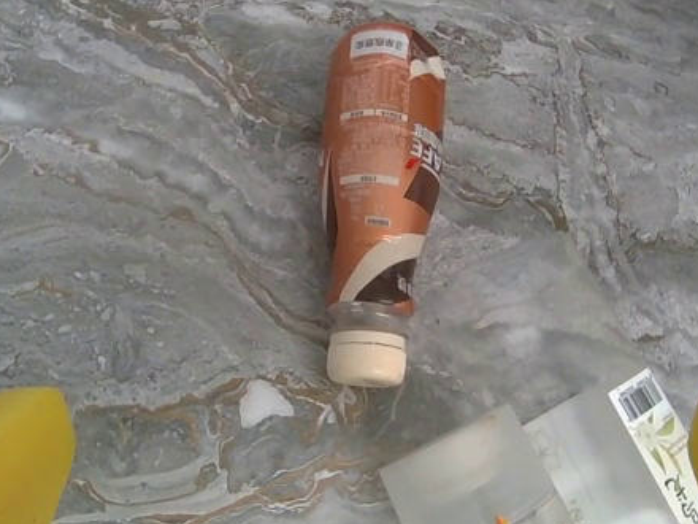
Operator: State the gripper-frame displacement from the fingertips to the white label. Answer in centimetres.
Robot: 10.6 cm right; 12.3 cm down; 11.0 cm forward
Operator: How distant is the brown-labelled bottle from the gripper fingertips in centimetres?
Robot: 17.5 cm
